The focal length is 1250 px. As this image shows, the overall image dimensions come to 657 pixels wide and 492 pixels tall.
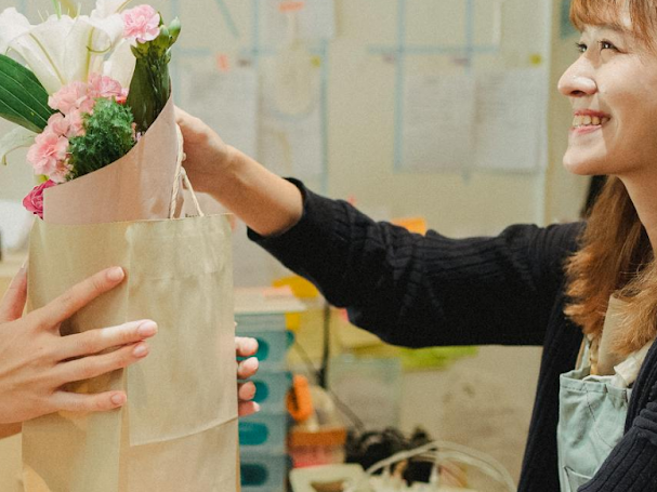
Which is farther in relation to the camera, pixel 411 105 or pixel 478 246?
pixel 411 105

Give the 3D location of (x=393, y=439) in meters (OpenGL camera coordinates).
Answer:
(0.13, -0.39, -2.57)

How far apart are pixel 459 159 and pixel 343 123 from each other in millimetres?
291

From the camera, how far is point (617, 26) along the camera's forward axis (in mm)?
1576

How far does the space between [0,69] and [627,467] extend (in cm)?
74

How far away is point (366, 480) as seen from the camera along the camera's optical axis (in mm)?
2280

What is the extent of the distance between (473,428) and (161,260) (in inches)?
77.8

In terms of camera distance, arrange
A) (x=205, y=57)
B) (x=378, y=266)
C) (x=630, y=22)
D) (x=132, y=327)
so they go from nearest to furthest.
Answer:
(x=132, y=327)
(x=630, y=22)
(x=378, y=266)
(x=205, y=57)

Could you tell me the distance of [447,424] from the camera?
3063 millimetres

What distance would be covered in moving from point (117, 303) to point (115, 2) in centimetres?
29

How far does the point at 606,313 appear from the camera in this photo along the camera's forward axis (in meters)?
1.66

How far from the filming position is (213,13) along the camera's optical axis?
9.70 ft

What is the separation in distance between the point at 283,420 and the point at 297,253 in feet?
1.73

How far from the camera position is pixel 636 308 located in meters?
1.53

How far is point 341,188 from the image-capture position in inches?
120

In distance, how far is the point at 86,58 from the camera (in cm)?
119

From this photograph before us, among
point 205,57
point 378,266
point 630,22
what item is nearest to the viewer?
point 630,22

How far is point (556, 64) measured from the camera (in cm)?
354

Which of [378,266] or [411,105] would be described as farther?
[411,105]

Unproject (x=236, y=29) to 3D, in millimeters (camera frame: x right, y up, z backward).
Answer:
(-219, 514, -2973)

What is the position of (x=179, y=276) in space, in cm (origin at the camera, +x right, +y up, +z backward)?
(-15, -3, -122)

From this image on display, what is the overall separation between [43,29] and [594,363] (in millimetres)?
848
